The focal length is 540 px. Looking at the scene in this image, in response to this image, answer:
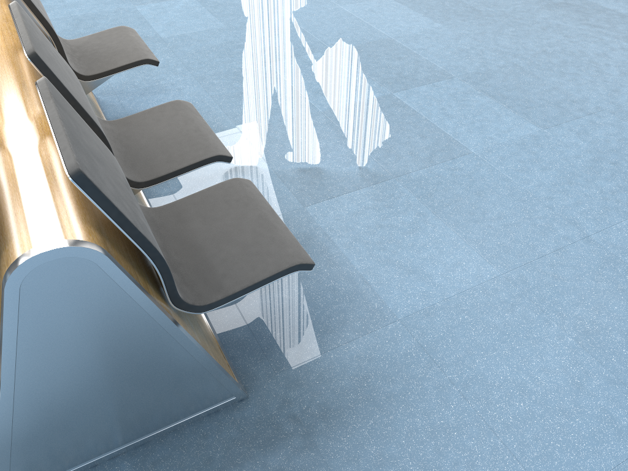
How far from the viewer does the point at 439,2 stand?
4532mm

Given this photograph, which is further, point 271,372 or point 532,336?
point 532,336

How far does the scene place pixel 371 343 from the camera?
1883 millimetres

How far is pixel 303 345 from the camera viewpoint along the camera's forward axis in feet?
6.14

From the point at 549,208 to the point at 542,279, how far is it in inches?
18.9

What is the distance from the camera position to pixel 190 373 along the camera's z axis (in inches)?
59.6

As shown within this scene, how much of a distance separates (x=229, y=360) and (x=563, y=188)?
1.77 metres

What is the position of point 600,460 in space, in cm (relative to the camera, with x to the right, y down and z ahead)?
(83, 65, 158)

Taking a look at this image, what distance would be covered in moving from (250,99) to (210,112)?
0.71 m

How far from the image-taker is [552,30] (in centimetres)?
409

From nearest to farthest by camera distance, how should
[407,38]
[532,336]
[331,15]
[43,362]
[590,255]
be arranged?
[43,362] → [532,336] → [590,255] → [407,38] → [331,15]

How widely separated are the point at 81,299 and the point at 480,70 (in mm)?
3096

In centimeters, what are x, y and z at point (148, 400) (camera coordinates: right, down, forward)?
(-46, 46, 150)

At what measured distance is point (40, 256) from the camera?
1.06m

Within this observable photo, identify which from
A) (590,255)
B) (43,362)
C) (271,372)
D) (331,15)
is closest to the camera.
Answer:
(43,362)

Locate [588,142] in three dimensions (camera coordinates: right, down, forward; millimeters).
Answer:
(1459, -494, 2890)

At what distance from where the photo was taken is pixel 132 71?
348 cm

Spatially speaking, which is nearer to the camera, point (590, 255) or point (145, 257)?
point (145, 257)

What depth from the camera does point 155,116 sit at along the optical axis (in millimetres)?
2250

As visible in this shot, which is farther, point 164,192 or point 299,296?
point 164,192

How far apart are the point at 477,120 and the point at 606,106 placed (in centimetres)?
82

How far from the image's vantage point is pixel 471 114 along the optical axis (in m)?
3.10

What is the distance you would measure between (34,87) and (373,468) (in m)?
1.50
